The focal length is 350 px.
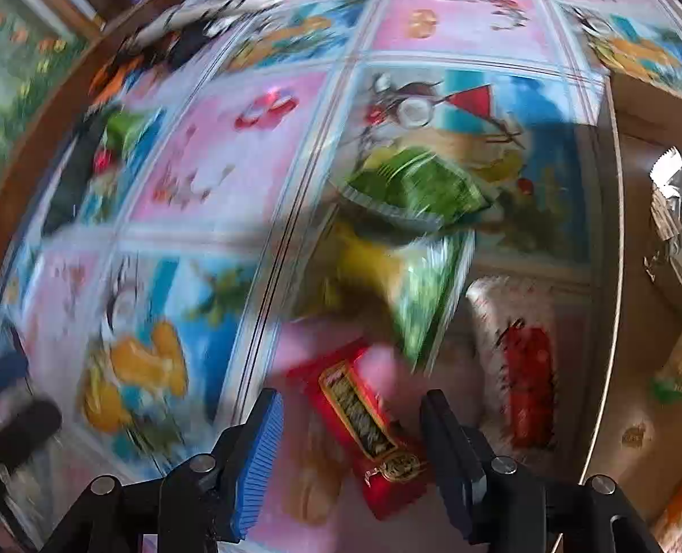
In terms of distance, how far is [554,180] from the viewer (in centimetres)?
13.9

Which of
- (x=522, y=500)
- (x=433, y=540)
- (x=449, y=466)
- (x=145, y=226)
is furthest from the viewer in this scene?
(x=145, y=226)

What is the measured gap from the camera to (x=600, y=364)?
0.088 meters

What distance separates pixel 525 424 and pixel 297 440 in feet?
0.288

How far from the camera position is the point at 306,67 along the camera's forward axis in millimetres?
222

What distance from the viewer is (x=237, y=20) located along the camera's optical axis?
0.301 meters

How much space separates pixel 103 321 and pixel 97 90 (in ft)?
1.335

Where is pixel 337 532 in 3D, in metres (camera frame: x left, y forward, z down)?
(0.002, 0.111, 0.100)

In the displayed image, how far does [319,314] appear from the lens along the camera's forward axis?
0.467 feet

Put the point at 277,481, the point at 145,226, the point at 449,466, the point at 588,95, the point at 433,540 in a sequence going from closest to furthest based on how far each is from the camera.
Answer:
1. the point at 449,466
2. the point at 433,540
3. the point at 277,481
4. the point at 588,95
5. the point at 145,226

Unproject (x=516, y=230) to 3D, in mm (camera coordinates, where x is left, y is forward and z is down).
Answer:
(-75, 136, -21)

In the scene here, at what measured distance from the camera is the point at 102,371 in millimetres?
179

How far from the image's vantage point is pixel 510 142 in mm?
152

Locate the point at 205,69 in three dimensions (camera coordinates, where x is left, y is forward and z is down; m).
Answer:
(0.131, 0.278, -0.203)

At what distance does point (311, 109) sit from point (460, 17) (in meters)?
0.148

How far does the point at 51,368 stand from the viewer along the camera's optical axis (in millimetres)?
201

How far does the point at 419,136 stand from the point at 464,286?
0.084m

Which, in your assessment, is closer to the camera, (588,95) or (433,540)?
(433,540)

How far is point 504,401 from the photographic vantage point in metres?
0.098

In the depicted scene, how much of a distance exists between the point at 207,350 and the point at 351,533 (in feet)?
0.348

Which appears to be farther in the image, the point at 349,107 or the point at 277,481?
the point at 349,107

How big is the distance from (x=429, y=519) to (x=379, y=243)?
4.12 inches
